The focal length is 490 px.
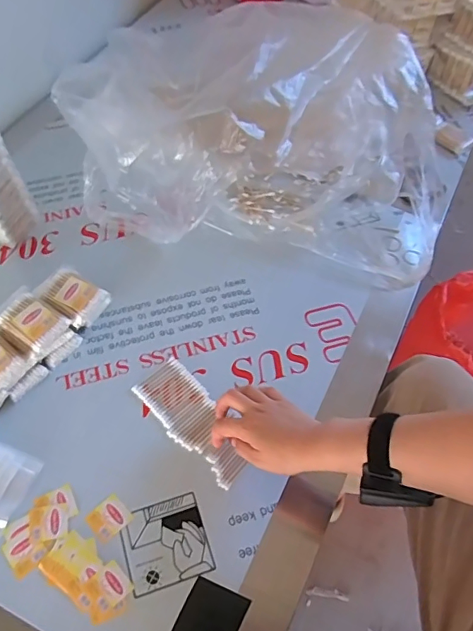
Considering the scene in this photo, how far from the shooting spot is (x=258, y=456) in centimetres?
51.1

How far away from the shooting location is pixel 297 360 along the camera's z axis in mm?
673

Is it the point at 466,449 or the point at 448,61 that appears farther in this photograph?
the point at 448,61

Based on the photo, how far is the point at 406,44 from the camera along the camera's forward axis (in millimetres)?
786

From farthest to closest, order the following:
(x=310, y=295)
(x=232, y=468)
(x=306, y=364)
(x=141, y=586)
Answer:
(x=310, y=295) > (x=306, y=364) > (x=232, y=468) > (x=141, y=586)

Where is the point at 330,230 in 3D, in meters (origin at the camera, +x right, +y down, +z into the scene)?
(0.147, -0.127, 0.794)

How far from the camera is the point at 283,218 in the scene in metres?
0.811

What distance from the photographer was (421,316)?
0.918m

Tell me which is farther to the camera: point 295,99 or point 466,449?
point 295,99

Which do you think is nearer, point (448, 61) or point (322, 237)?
point (322, 237)

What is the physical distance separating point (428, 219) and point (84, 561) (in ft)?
2.270

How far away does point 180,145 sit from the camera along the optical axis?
65.6 centimetres

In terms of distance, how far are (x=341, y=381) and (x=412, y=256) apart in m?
0.265

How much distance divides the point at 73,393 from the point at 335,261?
0.429 metres

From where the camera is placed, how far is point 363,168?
0.815 meters

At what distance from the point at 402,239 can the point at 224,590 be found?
590mm

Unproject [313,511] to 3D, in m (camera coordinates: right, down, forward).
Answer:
(0.104, 0.269, 0.643)

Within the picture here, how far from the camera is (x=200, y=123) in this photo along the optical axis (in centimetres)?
64.3

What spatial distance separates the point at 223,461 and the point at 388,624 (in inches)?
22.49

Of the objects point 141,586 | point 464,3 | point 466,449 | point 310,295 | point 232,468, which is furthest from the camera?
point 464,3

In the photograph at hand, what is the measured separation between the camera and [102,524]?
1.739ft

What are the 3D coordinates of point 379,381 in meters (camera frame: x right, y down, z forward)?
(0.194, 0.095, 0.663)

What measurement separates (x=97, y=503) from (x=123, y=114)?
52.2 cm
